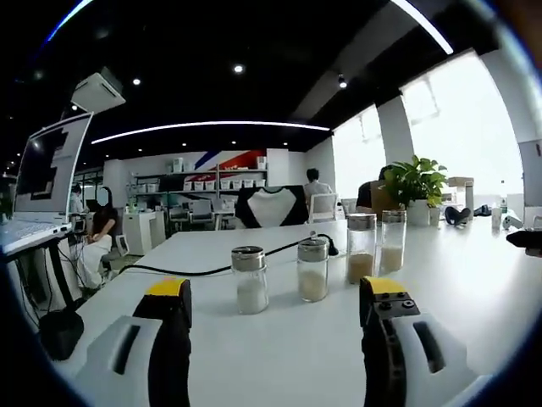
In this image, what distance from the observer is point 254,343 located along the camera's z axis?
0.145m

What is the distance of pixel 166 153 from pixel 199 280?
5.485 m

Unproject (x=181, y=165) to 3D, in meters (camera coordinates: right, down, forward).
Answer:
(-2.723, -1.050, 4.490)

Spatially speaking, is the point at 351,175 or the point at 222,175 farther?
the point at 222,175

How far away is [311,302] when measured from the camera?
0.228 meters

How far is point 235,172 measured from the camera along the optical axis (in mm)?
4887

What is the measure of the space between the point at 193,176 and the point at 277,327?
5.161 metres

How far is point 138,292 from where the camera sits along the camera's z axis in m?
0.212

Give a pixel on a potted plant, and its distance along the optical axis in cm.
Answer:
[415, 186], 69.8 cm

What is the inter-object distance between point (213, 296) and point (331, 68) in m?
2.941

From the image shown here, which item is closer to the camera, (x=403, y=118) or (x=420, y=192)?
(x=420, y=192)

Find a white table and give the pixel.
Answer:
[474,279]

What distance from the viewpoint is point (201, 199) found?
15.119 ft

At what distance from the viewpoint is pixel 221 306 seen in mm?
219

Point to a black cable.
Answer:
(204,270)

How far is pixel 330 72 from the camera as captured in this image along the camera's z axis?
2.123m

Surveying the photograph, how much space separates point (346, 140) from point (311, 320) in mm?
4125

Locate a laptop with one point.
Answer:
(47, 182)

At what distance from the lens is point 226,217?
149.93 inches

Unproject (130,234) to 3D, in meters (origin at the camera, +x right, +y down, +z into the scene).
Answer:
(-2.467, 0.537, 2.216)

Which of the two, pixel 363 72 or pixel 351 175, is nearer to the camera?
pixel 363 72
